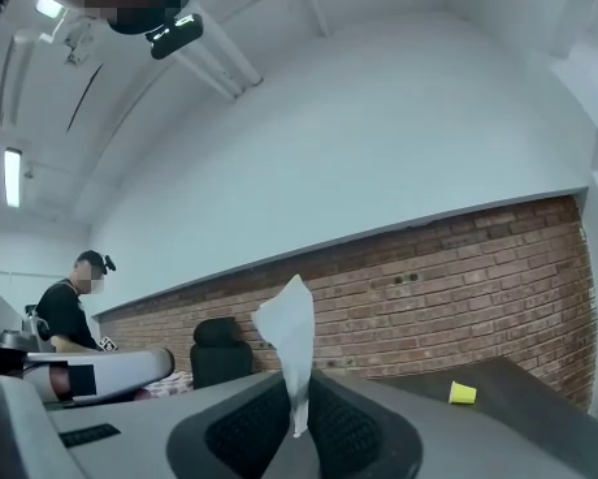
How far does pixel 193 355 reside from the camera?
95.2cm

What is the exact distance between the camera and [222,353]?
891 mm

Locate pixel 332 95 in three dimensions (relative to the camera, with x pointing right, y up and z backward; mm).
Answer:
(174, 784, -963)

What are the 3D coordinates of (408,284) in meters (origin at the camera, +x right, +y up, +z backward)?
(0.463, -0.177, -0.742)

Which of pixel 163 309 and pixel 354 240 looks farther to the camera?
pixel 163 309

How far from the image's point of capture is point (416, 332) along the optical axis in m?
0.677

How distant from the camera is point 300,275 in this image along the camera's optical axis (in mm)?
944

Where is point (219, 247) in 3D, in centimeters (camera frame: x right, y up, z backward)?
(-43.7, -3.9, -103.0)

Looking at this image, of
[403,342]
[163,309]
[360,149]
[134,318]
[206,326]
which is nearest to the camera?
[403,342]

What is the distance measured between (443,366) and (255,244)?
1010 millimetres

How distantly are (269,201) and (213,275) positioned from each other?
0.516 m

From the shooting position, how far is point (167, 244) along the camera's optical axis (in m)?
1.255

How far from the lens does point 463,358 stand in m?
0.565

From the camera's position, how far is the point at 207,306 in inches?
45.03

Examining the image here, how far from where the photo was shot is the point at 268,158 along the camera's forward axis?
102.5 centimetres

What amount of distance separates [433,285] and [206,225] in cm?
121.2

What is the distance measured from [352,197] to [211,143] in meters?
1.080

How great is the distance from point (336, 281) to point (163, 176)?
1.643 meters

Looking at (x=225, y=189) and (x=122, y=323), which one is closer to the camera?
(x=225, y=189)

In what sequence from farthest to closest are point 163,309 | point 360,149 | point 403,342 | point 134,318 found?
point 134,318, point 163,309, point 360,149, point 403,342

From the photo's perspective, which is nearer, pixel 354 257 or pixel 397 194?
pixel 397 194

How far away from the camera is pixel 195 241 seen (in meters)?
1.122

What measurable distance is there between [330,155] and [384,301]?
2.266 feet
